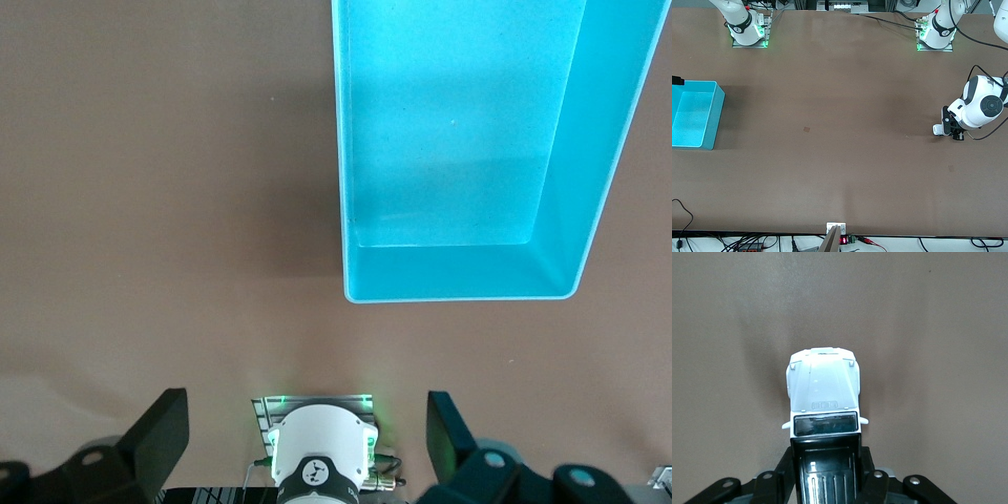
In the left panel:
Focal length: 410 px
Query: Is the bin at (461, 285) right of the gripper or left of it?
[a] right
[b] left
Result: a
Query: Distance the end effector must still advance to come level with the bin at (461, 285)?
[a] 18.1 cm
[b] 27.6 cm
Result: b
